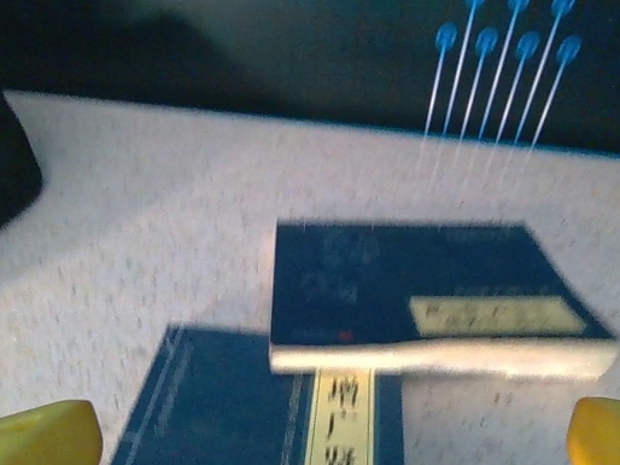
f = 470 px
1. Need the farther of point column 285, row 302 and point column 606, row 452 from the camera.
Point column 285, row 302.
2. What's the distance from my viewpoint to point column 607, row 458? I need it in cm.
About 8 centimeters.
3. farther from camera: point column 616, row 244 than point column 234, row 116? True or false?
False.
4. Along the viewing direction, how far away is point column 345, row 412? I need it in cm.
About 22 centimeters.
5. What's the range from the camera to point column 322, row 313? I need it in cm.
About 26 centimeters.
